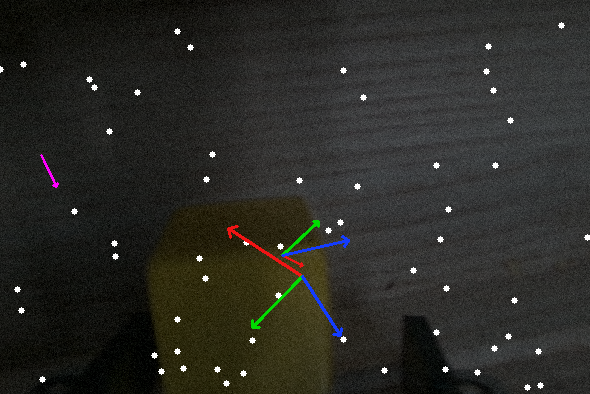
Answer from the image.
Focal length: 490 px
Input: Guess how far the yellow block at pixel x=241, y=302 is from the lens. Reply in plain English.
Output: The yellow block at pixel x=241, y=302 sits about 13.4 cm away.
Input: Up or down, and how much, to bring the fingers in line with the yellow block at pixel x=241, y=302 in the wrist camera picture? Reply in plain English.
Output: Go 2.3 cm up.
